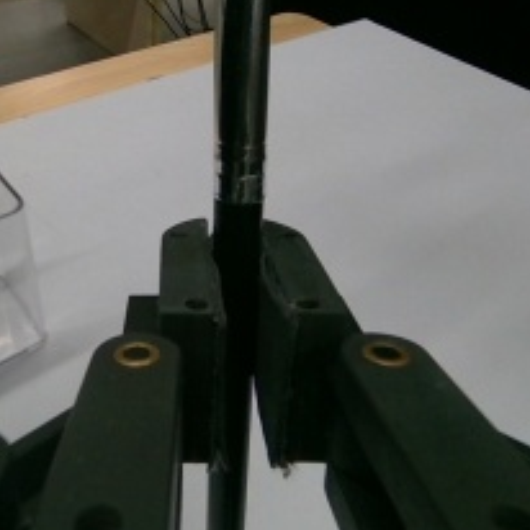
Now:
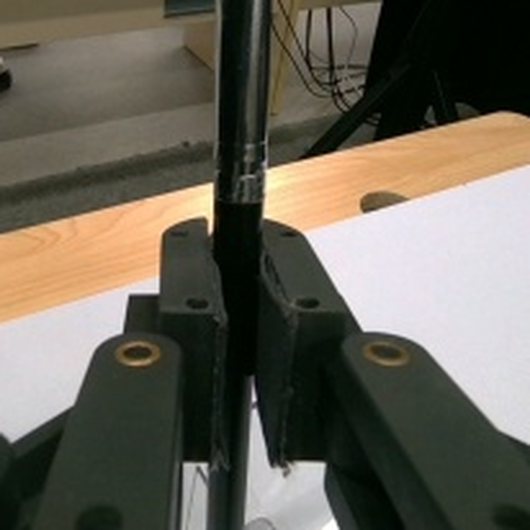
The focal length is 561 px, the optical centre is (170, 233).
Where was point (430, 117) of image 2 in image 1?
hidden
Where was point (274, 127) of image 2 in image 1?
hidden
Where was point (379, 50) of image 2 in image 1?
hidden
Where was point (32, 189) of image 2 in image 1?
out of view
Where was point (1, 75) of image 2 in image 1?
out of view
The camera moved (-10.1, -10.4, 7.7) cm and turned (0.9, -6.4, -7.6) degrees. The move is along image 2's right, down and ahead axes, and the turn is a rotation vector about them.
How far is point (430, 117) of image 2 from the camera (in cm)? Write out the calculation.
Same point in image 1: hidden, so can't triangulate
Depth ≈ 150.2 cm
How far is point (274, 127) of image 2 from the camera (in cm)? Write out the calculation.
Same point in image 1: hidden, so can't triangulate
Depth ≈ 173.7 cm
